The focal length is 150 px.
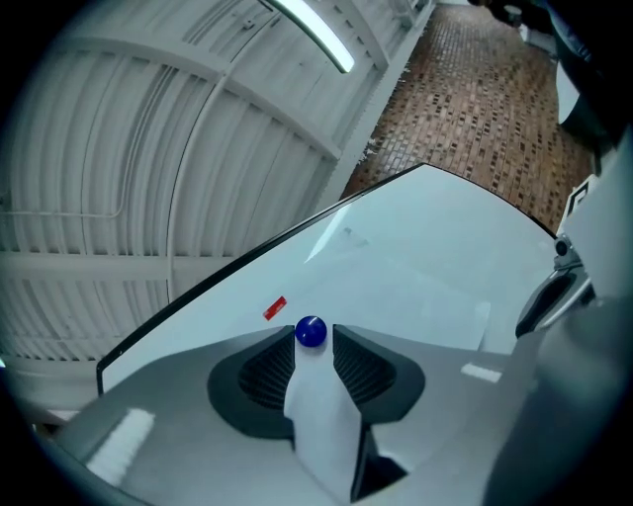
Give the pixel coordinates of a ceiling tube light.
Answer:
[315, 39]

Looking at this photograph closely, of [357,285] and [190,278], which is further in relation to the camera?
[190,278]

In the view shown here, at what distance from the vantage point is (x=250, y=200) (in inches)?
50.65

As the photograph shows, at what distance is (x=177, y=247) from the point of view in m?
1.00

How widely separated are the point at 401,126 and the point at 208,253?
2214 millimetres

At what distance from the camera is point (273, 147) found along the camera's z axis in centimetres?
114.3

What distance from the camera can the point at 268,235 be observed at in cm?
165.7

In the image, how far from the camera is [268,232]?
5.363 ft

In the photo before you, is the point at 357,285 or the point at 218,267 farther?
the point at 218,267

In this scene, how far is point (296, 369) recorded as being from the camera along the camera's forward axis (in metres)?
0.11

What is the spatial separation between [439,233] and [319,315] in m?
0.24

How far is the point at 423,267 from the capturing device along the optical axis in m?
0.17

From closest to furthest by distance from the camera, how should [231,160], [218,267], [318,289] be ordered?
[318,289]
[231,160]
[218,267]

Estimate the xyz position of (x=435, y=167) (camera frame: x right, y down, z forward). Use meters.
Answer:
(0.530, -0.380, 0.502)

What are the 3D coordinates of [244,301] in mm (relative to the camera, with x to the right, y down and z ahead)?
(-82, 56, 156)

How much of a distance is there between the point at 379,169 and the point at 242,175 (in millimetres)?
1228

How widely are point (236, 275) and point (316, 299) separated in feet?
0.36

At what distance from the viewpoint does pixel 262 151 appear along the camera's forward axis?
3.624ft
